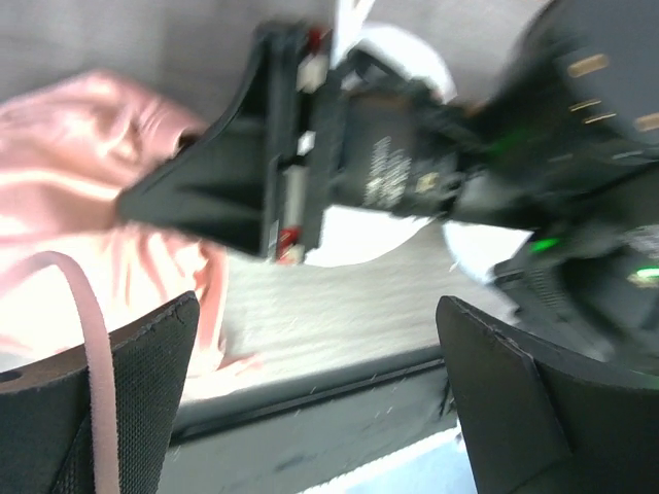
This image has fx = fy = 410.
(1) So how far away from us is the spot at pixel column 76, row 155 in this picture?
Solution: About 18.0 centimetres
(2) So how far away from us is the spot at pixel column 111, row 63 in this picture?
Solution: About 20.8 centimetres
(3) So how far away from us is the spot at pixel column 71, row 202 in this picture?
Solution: About 18.0 centimetres
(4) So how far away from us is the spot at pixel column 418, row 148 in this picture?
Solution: About 16.3 centimetres
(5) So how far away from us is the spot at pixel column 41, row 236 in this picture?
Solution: About 17.2 centimetres
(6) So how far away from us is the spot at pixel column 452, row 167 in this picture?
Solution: About 16.6 centimetres
